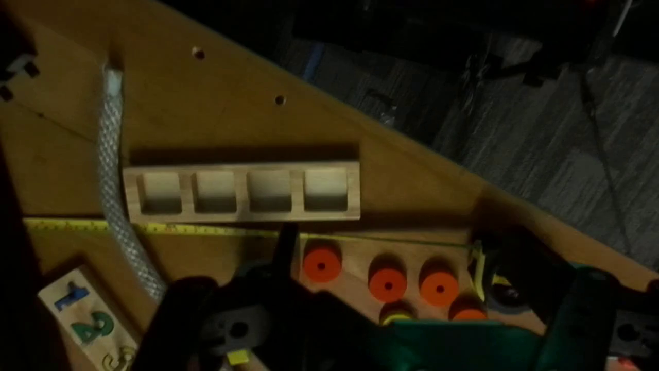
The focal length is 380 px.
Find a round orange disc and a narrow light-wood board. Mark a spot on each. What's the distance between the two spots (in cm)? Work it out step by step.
Round orange disc: pixel (440, 290), depth ≈ 35.3 cm
Narrow light-wood board: pixel (273, 191), depth ≈ 34.4 cm
Gap in the image plane ≈ 18.0 cm
Depth gap = 35.3 - 34.4 = 0.9 cm
Distance = sqrt(gap in the image plane^2 + depth gap^2) = sqrt(18.0^2 + 0.9^2) = 18.0 cm
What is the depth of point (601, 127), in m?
1.140
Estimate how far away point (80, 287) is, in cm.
36.9
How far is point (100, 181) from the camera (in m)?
0.346
